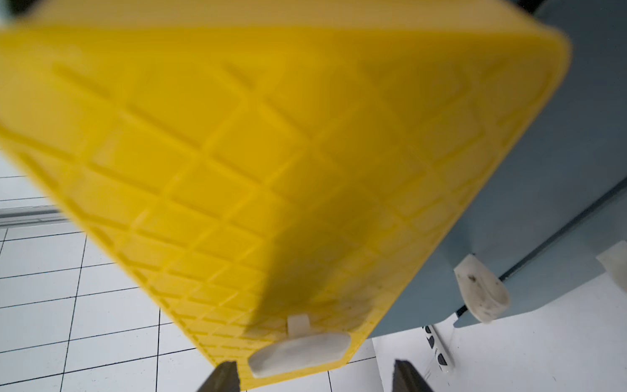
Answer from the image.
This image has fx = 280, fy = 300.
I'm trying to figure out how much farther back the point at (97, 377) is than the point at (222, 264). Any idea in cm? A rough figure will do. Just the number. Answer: 45
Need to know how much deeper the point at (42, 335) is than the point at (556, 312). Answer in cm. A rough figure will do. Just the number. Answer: 35
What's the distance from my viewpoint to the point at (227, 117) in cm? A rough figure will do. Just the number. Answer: 4
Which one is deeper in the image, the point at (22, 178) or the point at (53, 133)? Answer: point at (22, 178)
